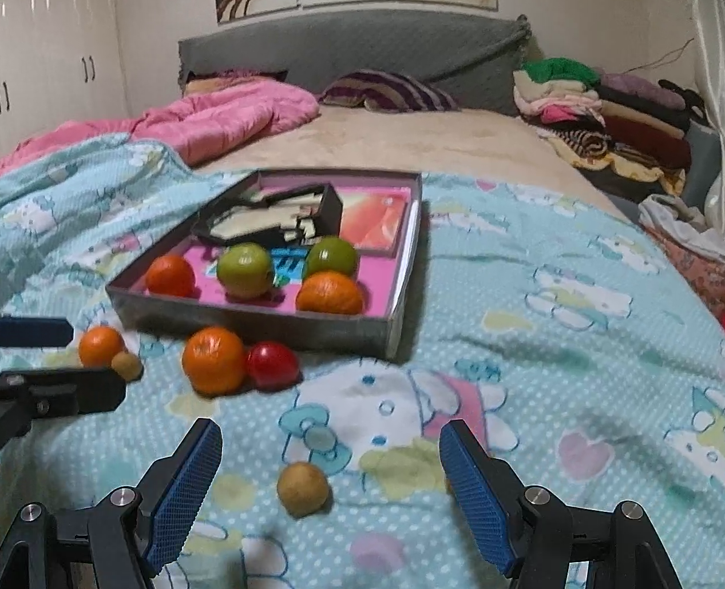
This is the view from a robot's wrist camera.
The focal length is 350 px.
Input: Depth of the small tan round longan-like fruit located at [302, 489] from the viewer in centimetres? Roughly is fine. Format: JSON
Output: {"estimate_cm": 13}
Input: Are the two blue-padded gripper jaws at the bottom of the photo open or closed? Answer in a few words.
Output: Open
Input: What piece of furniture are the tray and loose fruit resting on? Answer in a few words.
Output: A bed
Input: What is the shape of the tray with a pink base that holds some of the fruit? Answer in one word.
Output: Rectangular
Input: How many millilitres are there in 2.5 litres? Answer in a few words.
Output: 2,500 millilitres
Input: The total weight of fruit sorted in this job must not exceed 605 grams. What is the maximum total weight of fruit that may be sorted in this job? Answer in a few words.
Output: 605 grams
